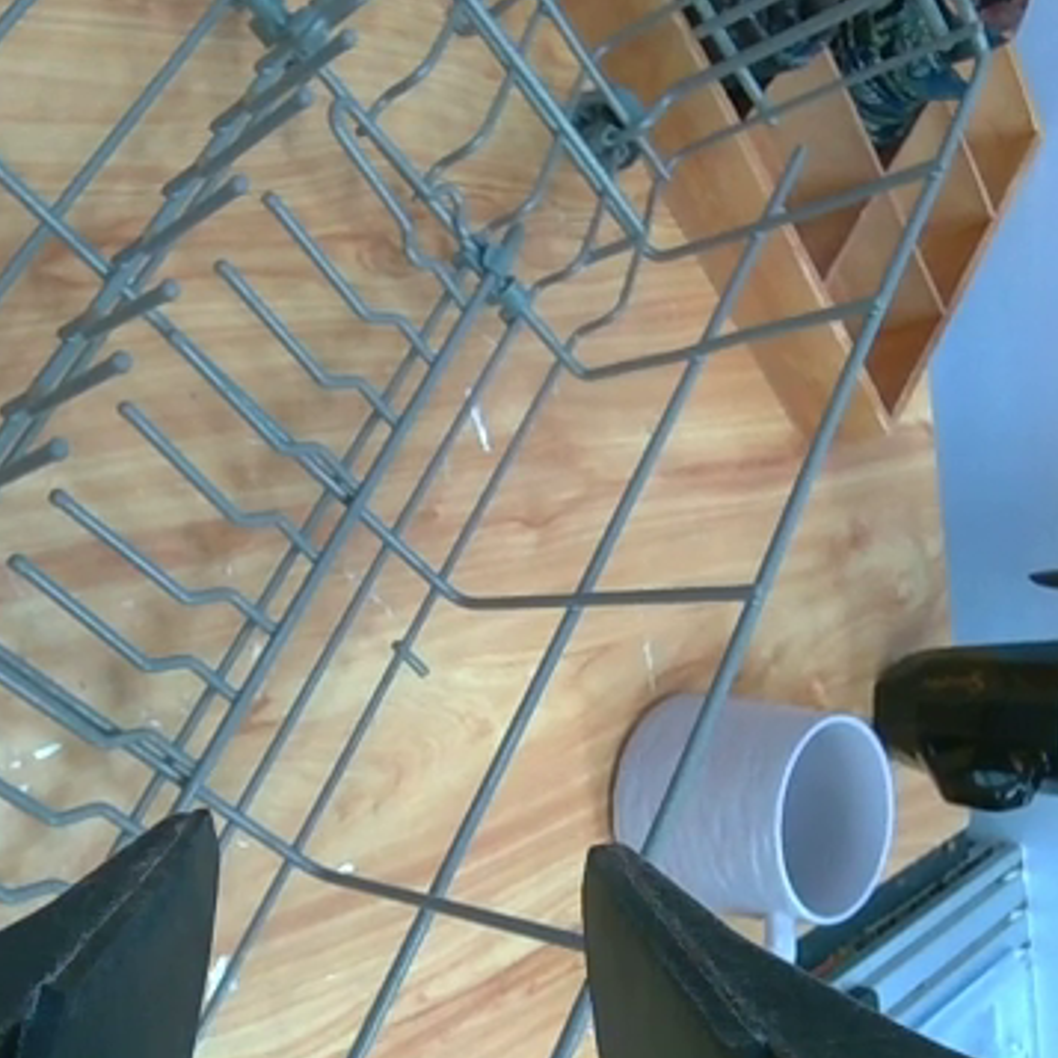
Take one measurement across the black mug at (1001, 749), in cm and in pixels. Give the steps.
True size: about 8.7 cm
Opposite edges: (995, 647), (1005, 810)
Apparent size = sqrt((1005 - 995)^2 + (810 - 647)^2) = 163 px
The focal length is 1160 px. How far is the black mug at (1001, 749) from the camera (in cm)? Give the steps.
Depth = focal length * true size / apparent size = 1160 * 8.7 / 163 = 61.9 cm
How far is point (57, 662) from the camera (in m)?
0.360
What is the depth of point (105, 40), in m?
0.355
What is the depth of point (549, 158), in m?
0.455
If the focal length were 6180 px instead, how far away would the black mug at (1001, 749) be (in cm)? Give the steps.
Depth = focal length * true size / apparent size = 6180 * 8.7 / 163 = 329.9 cm
